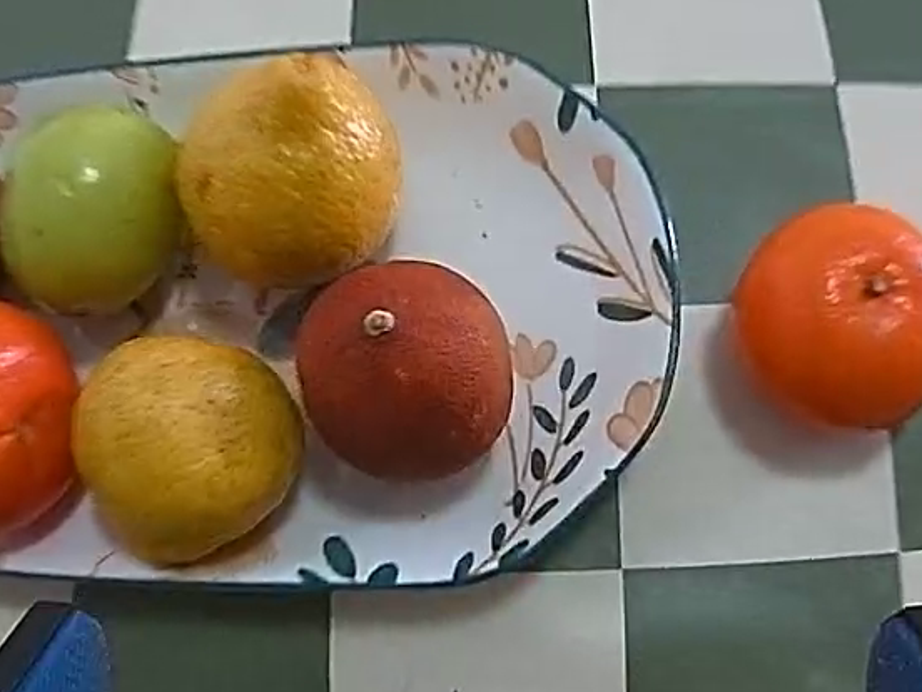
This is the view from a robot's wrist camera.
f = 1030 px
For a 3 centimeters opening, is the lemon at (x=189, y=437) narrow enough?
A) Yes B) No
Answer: B)
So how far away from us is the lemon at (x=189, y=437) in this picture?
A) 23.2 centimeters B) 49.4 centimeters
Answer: A)
